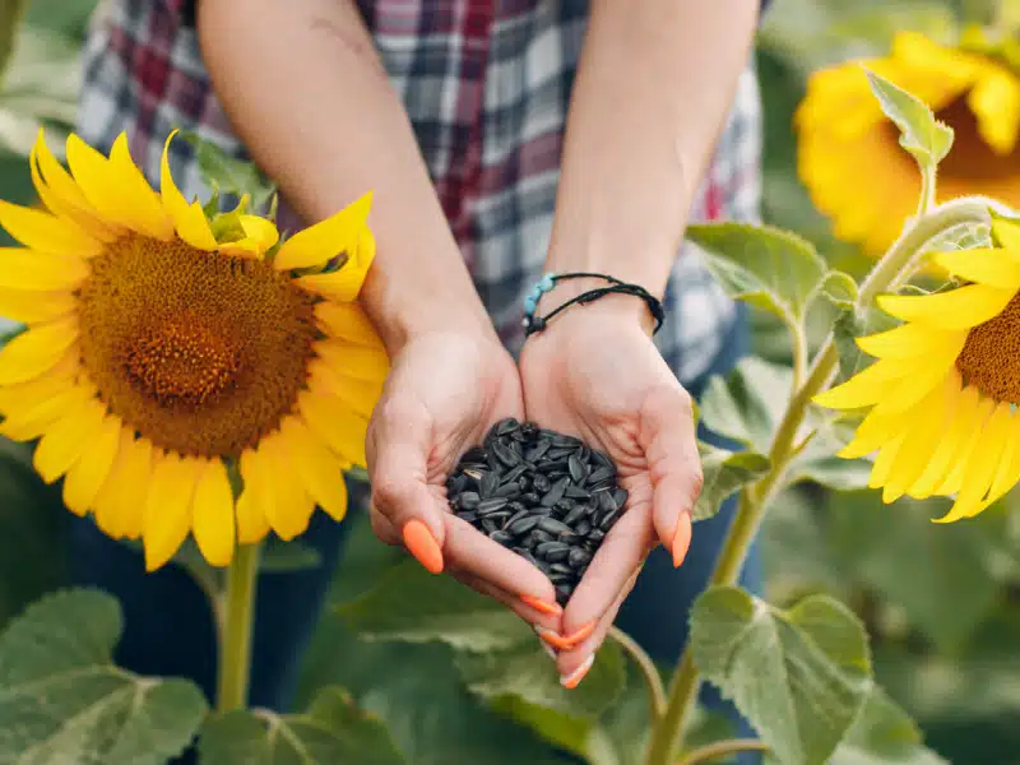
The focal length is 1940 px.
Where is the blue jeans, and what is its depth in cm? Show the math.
Pixel: (305, 590)
Endpoints: (75, 580), (754, 560)
Apparent size = sqrt((754 - 75)^2 + (580 - 560)^2) = 679 px
Physical size: about 39.5 cm
Distance from the camera = focal length * physical size / apparent size = 1940 * 39.5 / 679 = 112.9 cm
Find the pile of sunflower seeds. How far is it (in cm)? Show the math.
Pixel: (539, 497)
Endpoints: (468, 450), (602, 539)
Apparent size = sqrt((602 - 468)^2 + (539 - 450)^2) = 161 px
Physical size: about 7.3 cm
Distance from the camera = focal length * physical size / apparent size = 1940 * 7.3 / 161 = 88.0 cm
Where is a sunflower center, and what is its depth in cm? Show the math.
Pixel: (195, 344)
Endpoints: (80, 288), (297, 393)
Apparent size = sqrt((297 - 80)^2 + (393 - 288)^2) = 241 px
Physical size: about 11.0 cm
Distance from the camera = focal length * physical size / apparent size = 1940 * 11.0 / 241 = 88.5 cm
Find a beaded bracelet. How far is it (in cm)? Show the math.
Pixel: (583, 298)
Endpoints: (524, 301), (661, 301)
Apparent size = 661 - 524 = 137 px
Physical size: about 6.4 cm
Distance from the camera = focal length * physical size / apparent size = 1940 * 6.4 / 137 = 90.6 cm
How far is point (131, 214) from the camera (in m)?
0.834
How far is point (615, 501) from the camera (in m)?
0.863
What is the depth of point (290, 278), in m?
0.861
